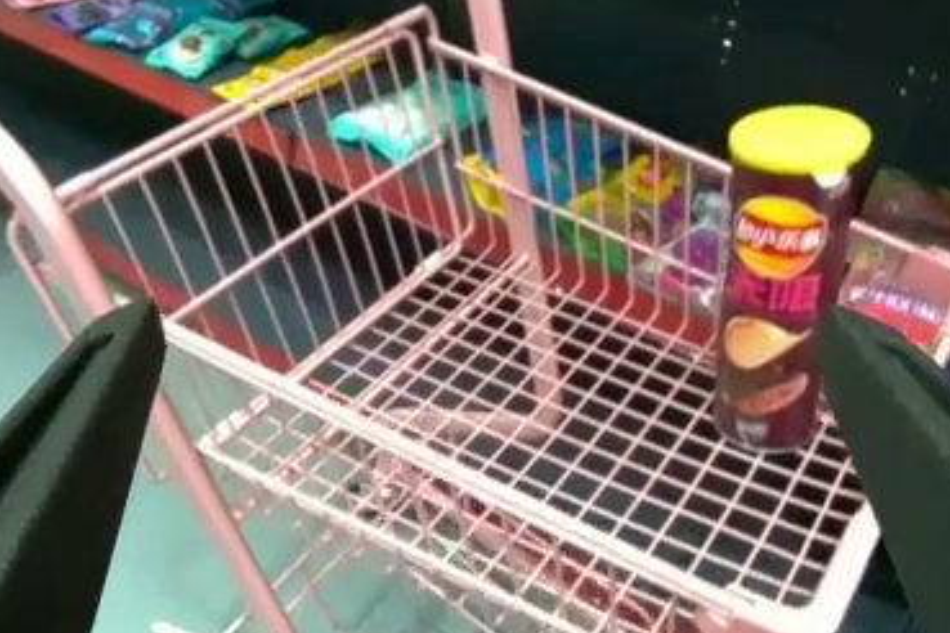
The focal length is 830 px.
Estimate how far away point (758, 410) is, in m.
0.514
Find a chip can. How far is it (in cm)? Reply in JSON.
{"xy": [781, 279], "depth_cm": 45.5}
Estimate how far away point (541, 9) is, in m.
1.033
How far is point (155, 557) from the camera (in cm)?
117.1
